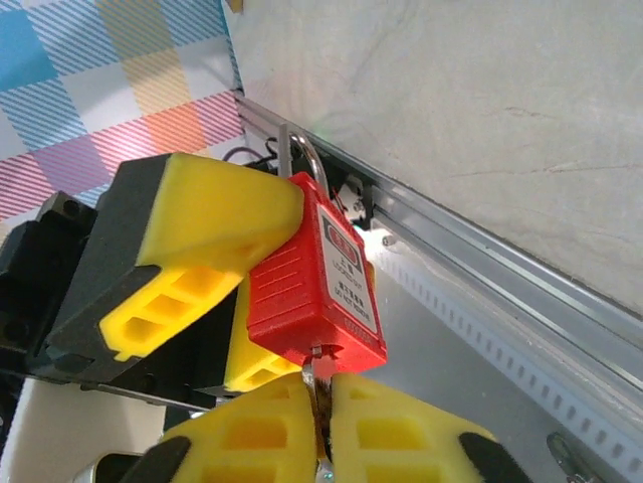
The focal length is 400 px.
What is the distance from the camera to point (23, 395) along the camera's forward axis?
0.398 ft

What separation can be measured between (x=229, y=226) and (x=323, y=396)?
44 millimetres

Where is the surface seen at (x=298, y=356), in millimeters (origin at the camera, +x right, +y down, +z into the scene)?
(-4, 28, 98)

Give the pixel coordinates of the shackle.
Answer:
(309,149)

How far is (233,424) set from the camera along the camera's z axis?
0.070 m

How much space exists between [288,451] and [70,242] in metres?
0.110

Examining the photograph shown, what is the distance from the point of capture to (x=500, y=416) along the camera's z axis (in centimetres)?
38.2

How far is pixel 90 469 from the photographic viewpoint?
0.370ft

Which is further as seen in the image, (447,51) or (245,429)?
(447,51)

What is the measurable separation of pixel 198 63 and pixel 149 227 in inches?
25.88

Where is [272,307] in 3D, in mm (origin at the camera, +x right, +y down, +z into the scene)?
(-10, 15, 89)

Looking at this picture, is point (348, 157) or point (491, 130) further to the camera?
point (348, 157)

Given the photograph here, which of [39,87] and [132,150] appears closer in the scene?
[39,87]

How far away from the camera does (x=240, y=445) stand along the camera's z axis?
71 mm

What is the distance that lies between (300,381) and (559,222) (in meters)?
0.218

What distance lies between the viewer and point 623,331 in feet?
0.749

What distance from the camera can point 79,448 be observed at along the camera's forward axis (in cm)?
12.3

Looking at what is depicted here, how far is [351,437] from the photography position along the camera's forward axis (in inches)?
2.52
